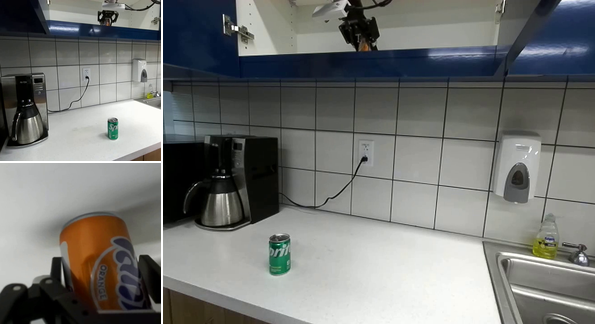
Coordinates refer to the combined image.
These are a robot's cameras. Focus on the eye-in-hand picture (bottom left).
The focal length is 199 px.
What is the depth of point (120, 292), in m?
0.126
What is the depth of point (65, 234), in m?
0.155
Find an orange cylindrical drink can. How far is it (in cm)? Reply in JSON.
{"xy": [102, 259], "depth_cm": 13.3}
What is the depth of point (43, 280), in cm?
12.2
